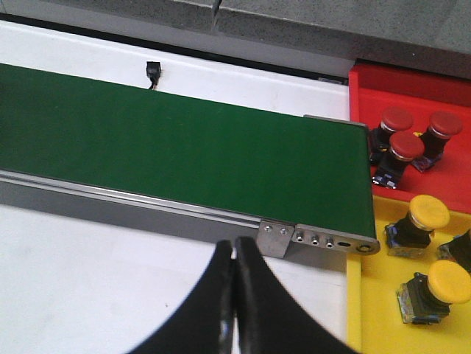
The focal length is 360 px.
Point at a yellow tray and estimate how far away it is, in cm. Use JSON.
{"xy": [378, 331], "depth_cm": 35.3}
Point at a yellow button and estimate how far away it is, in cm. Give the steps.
Position in the image: (449, 279)
Edge pixels: (449, 260), (449, 302)
Apparent size = 302 - 260 = 42 px
Real size: about 3.6 cm
Distance from the camera = focal length * real size / apparent size = 360 * 3.6 / 42 = 30.9 cm
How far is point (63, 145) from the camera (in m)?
0.378
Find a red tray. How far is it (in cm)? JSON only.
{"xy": [378, 86], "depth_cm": 57.4}
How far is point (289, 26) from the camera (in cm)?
52.2
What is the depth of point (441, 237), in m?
0.422
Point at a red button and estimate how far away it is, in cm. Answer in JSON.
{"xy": [406, 144], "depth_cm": 40.6}
